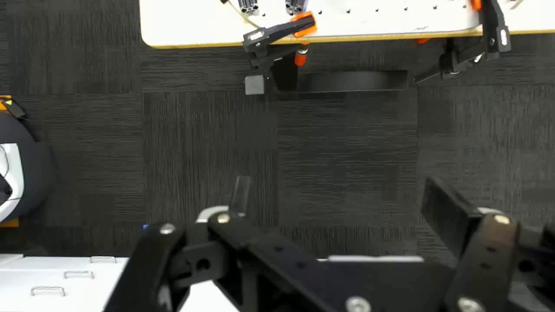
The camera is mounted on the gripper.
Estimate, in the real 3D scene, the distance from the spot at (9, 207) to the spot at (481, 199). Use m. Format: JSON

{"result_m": 2.07}

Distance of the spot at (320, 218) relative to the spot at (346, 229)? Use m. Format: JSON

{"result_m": 0.13}

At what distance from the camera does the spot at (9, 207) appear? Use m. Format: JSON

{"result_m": 1.35}

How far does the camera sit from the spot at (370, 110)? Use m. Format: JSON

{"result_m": 1.46}

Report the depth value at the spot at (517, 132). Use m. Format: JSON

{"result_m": 1.43}

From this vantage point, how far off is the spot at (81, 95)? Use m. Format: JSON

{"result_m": 1.52}

